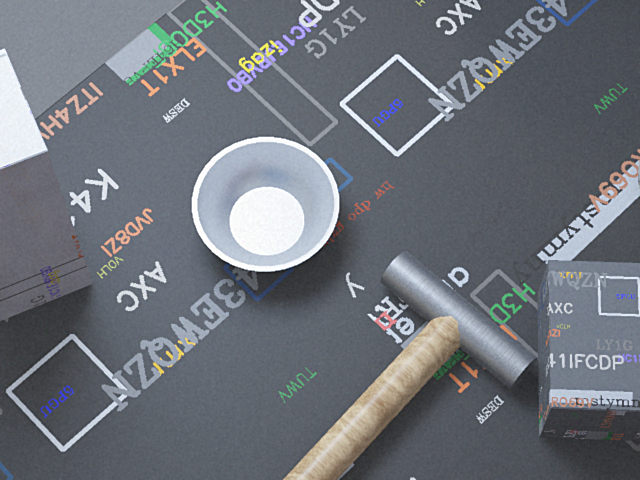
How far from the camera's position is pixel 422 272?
1.093 meters

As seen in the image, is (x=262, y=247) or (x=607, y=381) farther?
(x=262, y=247)

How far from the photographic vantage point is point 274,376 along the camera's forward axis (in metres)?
1.092

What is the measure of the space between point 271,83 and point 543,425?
0.309 m

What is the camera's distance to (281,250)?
112.3 centimetres

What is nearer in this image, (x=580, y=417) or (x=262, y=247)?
(x=580, y=417)

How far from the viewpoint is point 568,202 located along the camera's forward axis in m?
1.140

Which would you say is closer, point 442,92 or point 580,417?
point 580,417

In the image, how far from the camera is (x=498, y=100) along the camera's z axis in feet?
3.842

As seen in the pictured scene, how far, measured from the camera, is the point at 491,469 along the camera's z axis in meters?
1.067

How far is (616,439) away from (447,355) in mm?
119

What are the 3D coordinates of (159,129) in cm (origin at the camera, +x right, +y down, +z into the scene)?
(-11.0, -7.6, 116.3)

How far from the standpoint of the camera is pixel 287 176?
1.137 m

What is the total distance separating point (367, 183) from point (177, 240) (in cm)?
13.4

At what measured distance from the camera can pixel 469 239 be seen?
3.706 ft

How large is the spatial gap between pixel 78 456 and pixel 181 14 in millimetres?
328

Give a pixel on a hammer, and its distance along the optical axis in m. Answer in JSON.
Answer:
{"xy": [415, 365], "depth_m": 1.068}

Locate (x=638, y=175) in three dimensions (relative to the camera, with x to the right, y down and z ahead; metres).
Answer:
(0.215, -0.043, 1.140)
